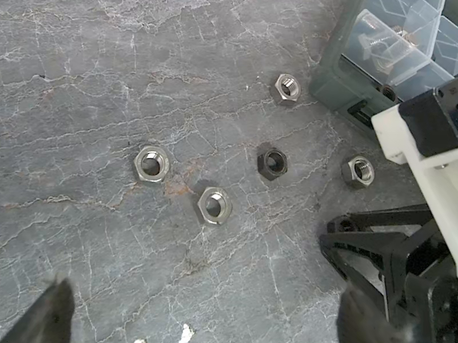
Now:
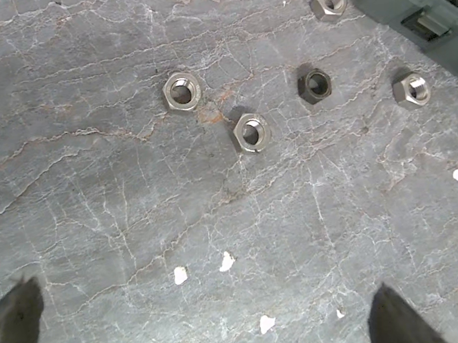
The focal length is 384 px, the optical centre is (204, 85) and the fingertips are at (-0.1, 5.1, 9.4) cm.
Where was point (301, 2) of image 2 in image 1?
[262, 87]
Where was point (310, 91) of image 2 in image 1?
[268, 168]
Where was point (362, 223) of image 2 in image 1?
[314, 297]
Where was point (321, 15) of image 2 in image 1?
[278, 100]
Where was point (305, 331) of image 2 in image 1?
out of view
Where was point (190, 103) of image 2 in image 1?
[158, 175]
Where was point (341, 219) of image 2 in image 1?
[295, 293]
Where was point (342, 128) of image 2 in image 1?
[297, 204]
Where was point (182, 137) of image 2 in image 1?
[149, 207]
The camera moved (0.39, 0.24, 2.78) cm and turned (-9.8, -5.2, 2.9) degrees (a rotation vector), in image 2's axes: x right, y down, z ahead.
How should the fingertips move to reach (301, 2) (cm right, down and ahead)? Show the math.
In image 1: (262, 87)
Lens distortion: small, but non-square pixels can throw off triangulation
Depth by eye ≈ 30.0 cm
Right of the camera ≈ 7.6 cm
Down from the camera ≈ -6.1 cm
Offset = (right, down, depth) - fingertips = (7.6, -6.1, 30.0) - (-0.1, 5.1, 9.4) = (7.7, -11.2, 20.6) cm
Between the fingers? no
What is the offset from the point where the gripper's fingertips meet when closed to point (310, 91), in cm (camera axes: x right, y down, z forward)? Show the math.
In image 1: (268, 168)
Lens distortion: small
With the camera's turn undone = (268, 168) rotated by (9.8, 5.2, -2.9) degrees = (305, 98)
Shift in y = 98 - 91 = 7 px, too small to triangulate
Depth by eye ≈ 26.8 cm
Right of the camera = (x - centre x) * depth / focal length = (310 - 204) * 26.8 / 384 = 7.4 cm
Down from the camera = (y - centre y) * depth / focal length = (91 - 85) * 26.8 / 384 = 0.4 cm
Offset = (right, down, depth) - fingertips = (7.4, 0.4, 26.8) - (-0.1, 5.1, 9.4) = (7.5, -4.7, 17.4) cm
Between the fingers? no
